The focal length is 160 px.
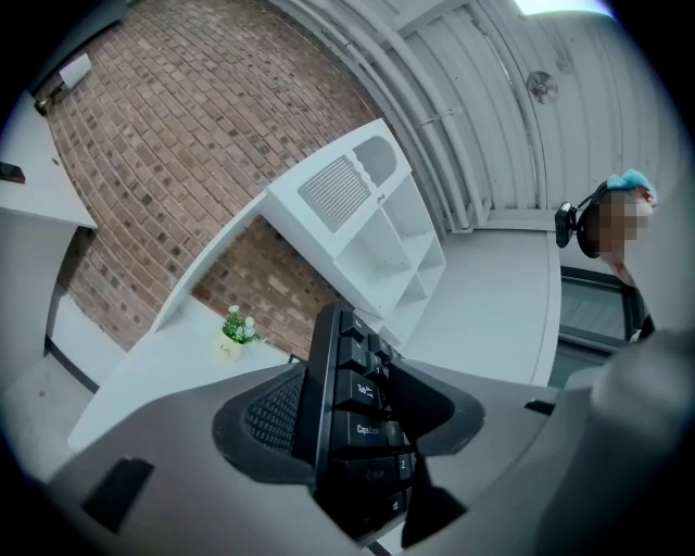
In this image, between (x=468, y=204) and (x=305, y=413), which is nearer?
(x=305, y=413)

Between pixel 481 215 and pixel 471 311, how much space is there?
0.811 meters

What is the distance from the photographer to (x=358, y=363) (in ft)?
0.324

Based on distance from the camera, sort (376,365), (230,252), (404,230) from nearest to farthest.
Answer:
(376,365) → (230,252) → (404,230)

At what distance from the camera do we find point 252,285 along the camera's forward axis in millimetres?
688

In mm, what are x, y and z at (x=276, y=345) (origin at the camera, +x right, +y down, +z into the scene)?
(-387, 358, 789)

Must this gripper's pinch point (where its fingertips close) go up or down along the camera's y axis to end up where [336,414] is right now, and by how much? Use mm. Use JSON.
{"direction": "down", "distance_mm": 20}

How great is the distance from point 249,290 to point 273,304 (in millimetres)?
135

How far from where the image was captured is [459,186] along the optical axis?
124.8 centimetres

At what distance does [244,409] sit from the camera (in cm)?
4.6

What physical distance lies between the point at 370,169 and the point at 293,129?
486 millimetres

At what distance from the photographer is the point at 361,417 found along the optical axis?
7.7cm

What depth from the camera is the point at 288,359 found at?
0.773m

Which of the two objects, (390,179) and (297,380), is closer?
(297,380)

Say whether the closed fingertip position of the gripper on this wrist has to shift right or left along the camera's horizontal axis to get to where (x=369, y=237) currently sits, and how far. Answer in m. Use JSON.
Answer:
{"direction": "right", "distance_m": 0.101}

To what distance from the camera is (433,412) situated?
6.2 cm

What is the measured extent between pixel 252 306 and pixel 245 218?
1.402 ft

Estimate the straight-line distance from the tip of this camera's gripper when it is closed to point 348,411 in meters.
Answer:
0.040

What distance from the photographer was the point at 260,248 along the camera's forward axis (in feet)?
2.244

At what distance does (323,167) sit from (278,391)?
0.584 meters

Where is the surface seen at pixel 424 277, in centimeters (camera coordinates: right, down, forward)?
(52.9, -0.7, 110.5)

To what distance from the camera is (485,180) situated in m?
1.160

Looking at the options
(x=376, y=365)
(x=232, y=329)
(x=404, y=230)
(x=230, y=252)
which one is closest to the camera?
(x=376, y=365)

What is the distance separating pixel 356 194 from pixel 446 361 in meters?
1.082

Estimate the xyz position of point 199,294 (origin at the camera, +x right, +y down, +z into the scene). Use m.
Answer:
(-0.641, 0.070, 0.553)

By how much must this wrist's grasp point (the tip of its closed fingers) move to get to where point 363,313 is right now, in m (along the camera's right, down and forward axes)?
(0.067, 0.140, 0.779)

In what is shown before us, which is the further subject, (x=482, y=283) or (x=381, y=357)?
(x=482, y=283)
